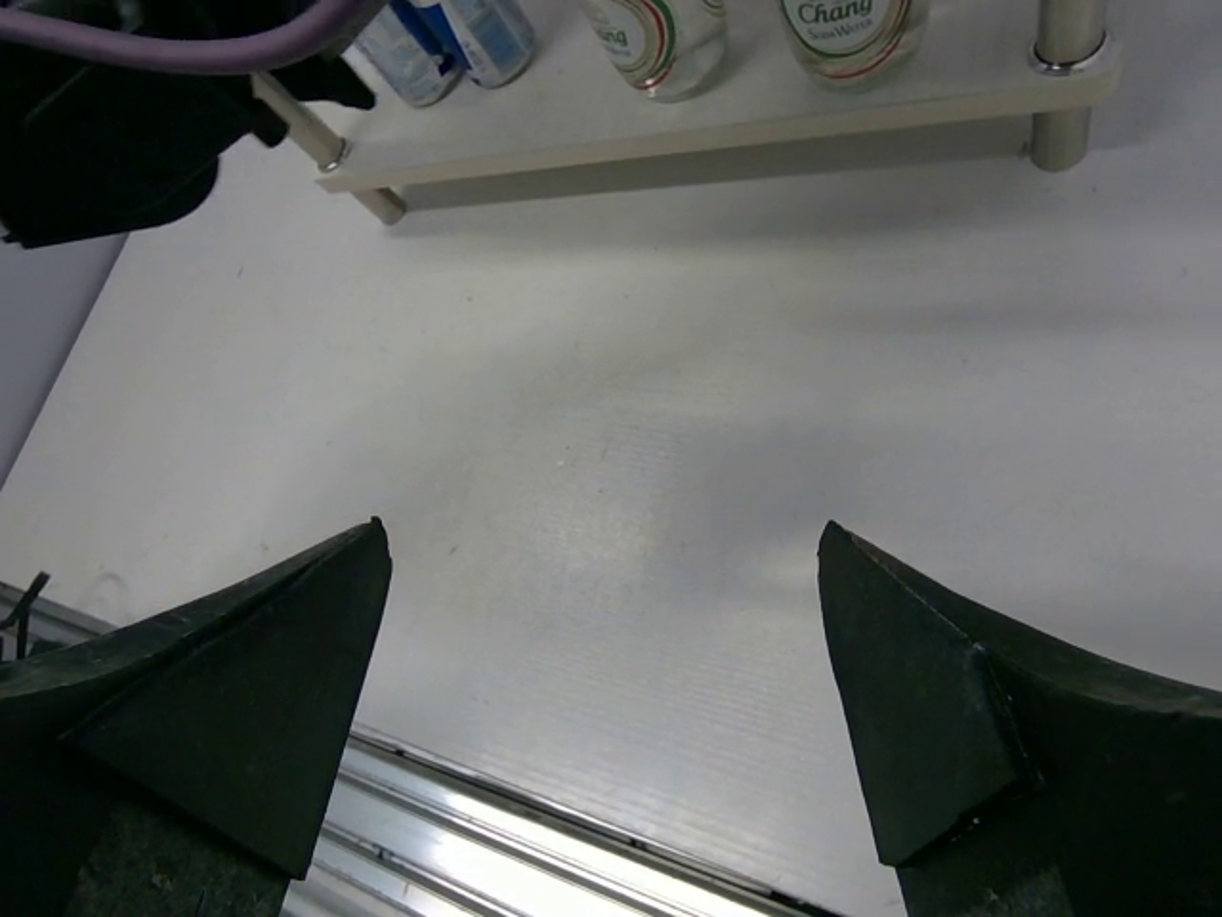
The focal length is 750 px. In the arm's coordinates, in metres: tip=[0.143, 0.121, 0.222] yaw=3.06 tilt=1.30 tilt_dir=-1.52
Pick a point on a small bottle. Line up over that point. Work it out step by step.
Small bottle: at (663, 46)
Spot straight below the gripper: (829, 668)
Gap right in the image: about -0.032 m
Gap up in the image: about 0.289 m
Image right, in the arm's axes = (cos(yaw), sin(yaw)) = (cos(3.06), sin(3.06)) = (-0.997, 0.082)
Image up, in the arm's axes = (-sin(yaw), cos(yaw)) = (-0.082, -0.997)
Move = gap right * image right + gap up * image up = -0.032 * (-0.997, 0.082) + 0.289 * (-0.082, -0.997) = (0.008, -0.291) m
Goal = tip + move = (0.143, 0.121) + (0.008, -0.291) = (0.151, -0.170) m
Length of the move = sqrt(0.008^2 + (-0.291)^2) = 0.291 m
Lined up before moving (within 0.02 m)? 0.291 >= 0.02, so no
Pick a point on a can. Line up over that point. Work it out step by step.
Can: at (485, 33)
Spot straight below the gripper: (829, 668)
Gap right in the image: about -0.148 m
Gap up in the image: about 0.366 m
Image right, in the arm's axes = (cos(yaw), sin(yaw)) = (cos(3.06), sin(3.06)) = (-0.997, 0.082)
Image up, in the arm's axes = (-sin(yaw), cos(yaw)) = (-0.082, -0.997)
Move = gap right * image right + gap up * image up = -0.148 * (-0.997, 0.082) + 0.366 * (-0.082, -0.997) = (0.118, -0.377) m
Goal = tip + move = (0.143, 0.121) + (0.118, -0.377) = (0.261, -0.256) m
Length of the move = sqrt(0.118^2 + (-0.377)^2) = 0.395 m
Lined up before moving (within 0.02 m)? 0.395 >= 0.02, so no
